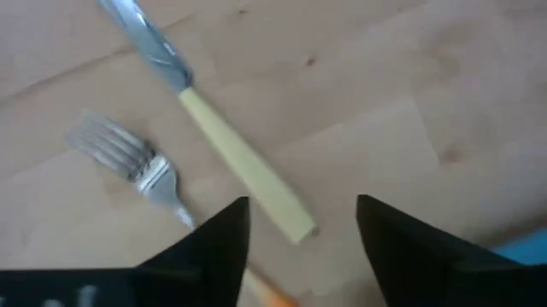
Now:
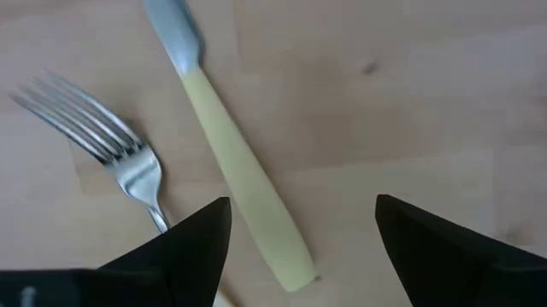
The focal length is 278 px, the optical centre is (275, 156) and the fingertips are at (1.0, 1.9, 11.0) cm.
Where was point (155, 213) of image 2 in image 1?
[177, 211]
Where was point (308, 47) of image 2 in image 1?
[265, 56]
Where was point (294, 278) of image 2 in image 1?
[297, 228]
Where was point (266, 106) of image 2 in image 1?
[246, 105]
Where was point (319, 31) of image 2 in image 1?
[270, 44]
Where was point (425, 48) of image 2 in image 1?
[343, 38]
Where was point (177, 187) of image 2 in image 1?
[191, 185]
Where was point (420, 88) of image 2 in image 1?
[349, 65]
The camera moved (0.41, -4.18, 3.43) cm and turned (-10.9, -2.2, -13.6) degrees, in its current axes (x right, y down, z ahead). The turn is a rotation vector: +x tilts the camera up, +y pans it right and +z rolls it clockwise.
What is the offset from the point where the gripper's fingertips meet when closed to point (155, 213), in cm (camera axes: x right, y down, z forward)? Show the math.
Match in image 1: (177, 211)
Lens distortion: small
With the camera's turn undone = (177, 211) rotated by (10.9, 2.2, 13.6) degrees = (186, 135)
Shift in y = 135 - 213 = -78 px
Pixels from centre = 135 - 156 = -21 px
Depth = (focal length * move down - pixels from centre * move ahead) / shift = (278 * (-4.18) - (-21) * 3.43) / (-78) = (-1162.04 - (-72.03)) / (-78) = -1090.01 / (-78) = 14.0 cm
Right of the camera = (x - centre x) * depth / focal length = (155 - 275) * 14.0 / 278 = -6.0 cm
Down from the camera = (y - centre y) * depth / focal length = (213 - 156) * 14.0 / 278 = 2.9 cm
Offset = (right, down, depth) - fingertips = (-6.0, 2.9, 14.0) - (1.0, 1.9, 11.0) = (-7.0, 1.0, 3.0) cm
Between the fingers? no
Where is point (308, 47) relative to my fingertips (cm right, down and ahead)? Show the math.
Match in image 1: (265, 56)
Lens distortion: small
With the camera's turn undone = (265, 56) rotated by (10.9, 2.2, 13.6) degrees = (308, -7)
Shift in y = -7 - 47 = -54 px
Pixels from centre = -7 - 156 = -163 px
Depth = (focal length * move down - pixels from centre * move ahead) / shift = (278 * (-4.18) - (-163) * 3.43) / (-54) = (-1162.04 - (-559.09)) / (-54) = -602.95 / (-54) = 11.2 cm
Right of the camera = (x - centre x) * depth / focal length = (308 - 275) * 11.2 / 278 = 1.3 cm
Down from the camera = (y - centre y) * depth / focal length = (47 - 156) * 11.2 / 278 = -4.4 cm
Offset = (right, down, depth) - fingertips = (1.3, -4.4, 11.2) - (1.0, 1.9, 11.0) = (0.3, -6.3, 0.2) cm
Between the fingers? no
